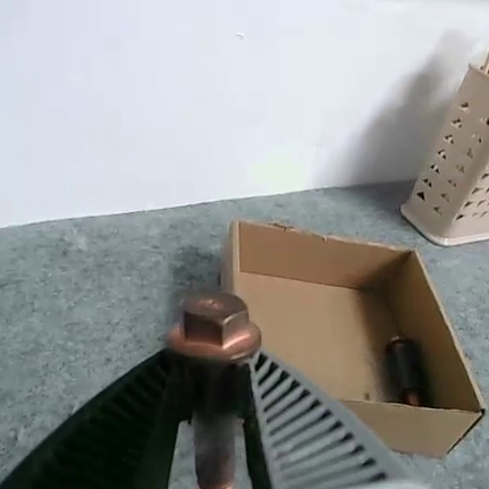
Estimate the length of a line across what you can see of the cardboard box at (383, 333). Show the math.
True size ~ 20.8 cm
Opposite edges: (238, 220), (484, 412)
Apparent size = sqrt((484 - 238)**2 + (412 - 220)**2) = 312 px
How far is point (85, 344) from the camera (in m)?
0.34
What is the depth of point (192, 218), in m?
0.46
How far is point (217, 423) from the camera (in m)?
0.11
